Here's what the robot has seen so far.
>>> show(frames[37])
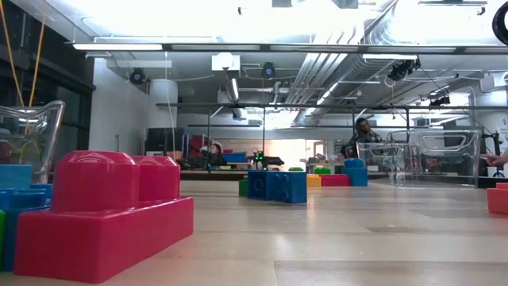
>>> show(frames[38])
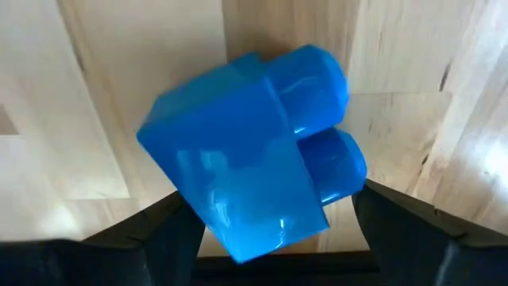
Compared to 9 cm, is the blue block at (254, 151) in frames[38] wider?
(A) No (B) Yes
(A) No
